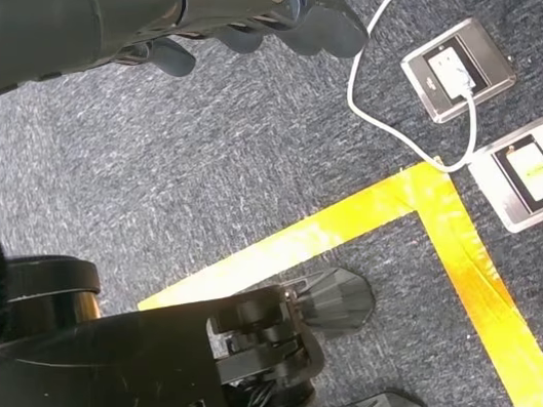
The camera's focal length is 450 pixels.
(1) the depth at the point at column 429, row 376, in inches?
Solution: The camera is 28.6 inches from the point at column 429, row 376.
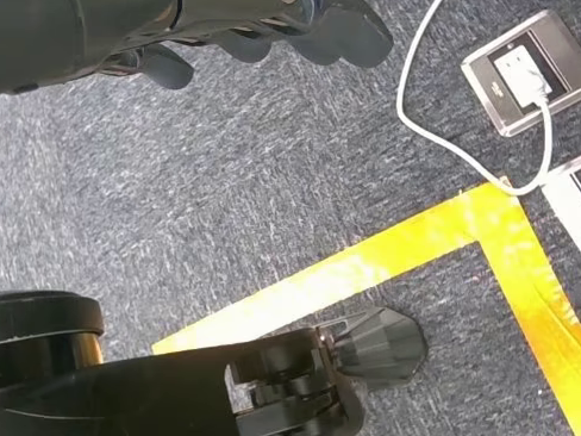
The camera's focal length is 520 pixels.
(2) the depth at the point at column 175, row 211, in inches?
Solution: The camera is 40.6 inches from the point at column 175, row 211.
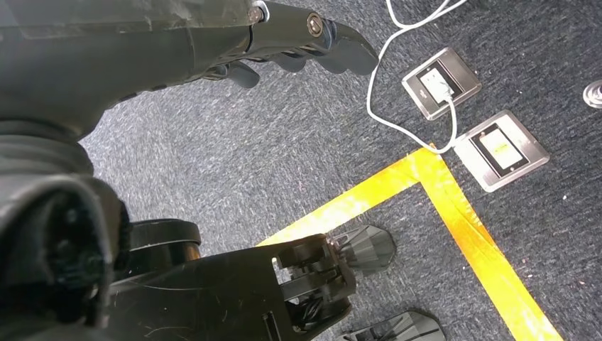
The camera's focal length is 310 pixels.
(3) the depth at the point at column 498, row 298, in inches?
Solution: The camera is 24.9 inches from the point at column 498, row 298.
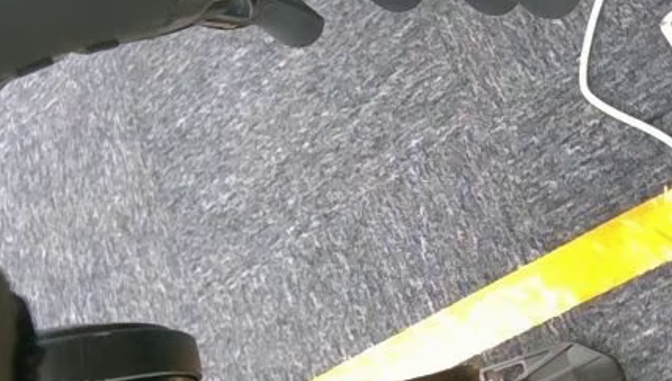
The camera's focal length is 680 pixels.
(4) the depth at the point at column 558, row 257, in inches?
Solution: The camera is 30.9 inches from the point at column 558, row 257.
